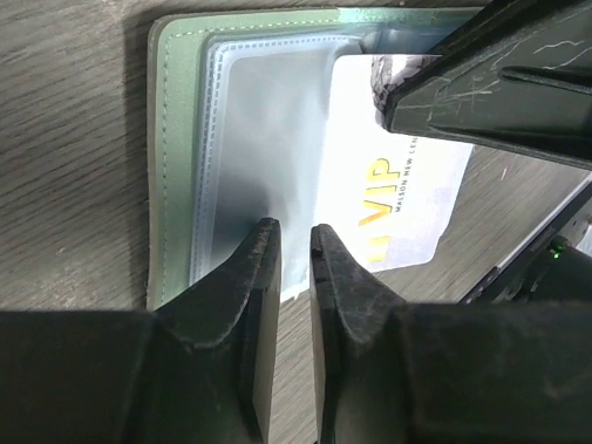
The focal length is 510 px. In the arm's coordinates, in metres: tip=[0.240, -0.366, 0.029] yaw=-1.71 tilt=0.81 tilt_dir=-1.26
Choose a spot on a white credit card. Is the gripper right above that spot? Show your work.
White credit card: pixel (392, 173)
Going straight down, the gripper lands at: (261, 206)
Gap right in the picture ≈ 0.047 m
Gap up in the picture ≈ -0.002 m
Picture right, in the arm's axes = (cos(yaw), sin(yaw)) = (cos(-1.71), sin(-1.71)) = (-0.139, -0.990)
Picture up, in the arm's axes = (-sin(yaw), cos(yaw)) = (0.990, -0.139)
Move = gap right × picture right + gap up × picture up = 0.047 × (-0.139, -0.990) + (-0.002) × (0.990, -0.139) = (-0.009, -0.046) m
New position = tip + move = (0.240, -0.366) + (-0.009, -0.046) = (0.231, -0.412) m
Distance to move = √((-0.009)² + (-0.046)²) = 0.047 m
Lined up (within 0.02 m)? 0.047 ≥ 0.02, so no
